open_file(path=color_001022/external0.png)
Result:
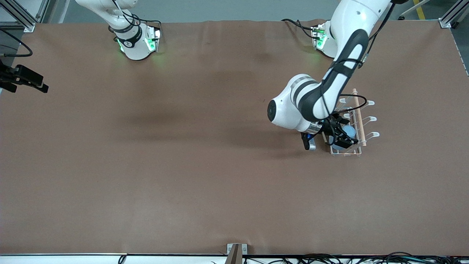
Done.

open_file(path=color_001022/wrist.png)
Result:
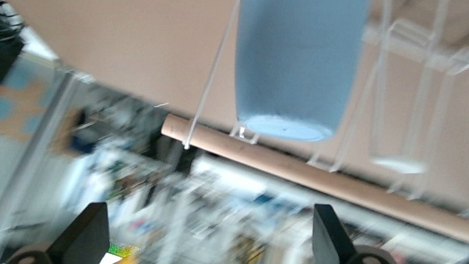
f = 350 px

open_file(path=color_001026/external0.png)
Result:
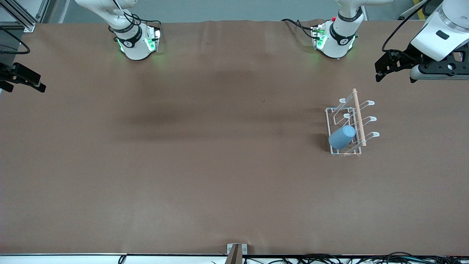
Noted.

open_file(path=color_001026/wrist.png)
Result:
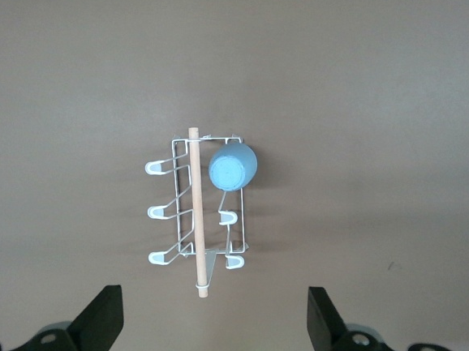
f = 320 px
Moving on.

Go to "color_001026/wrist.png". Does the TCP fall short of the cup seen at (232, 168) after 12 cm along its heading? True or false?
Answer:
True.
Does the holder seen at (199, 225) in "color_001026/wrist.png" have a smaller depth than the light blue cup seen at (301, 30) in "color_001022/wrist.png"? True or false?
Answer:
False.
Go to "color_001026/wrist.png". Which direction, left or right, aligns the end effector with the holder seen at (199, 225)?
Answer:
Left.
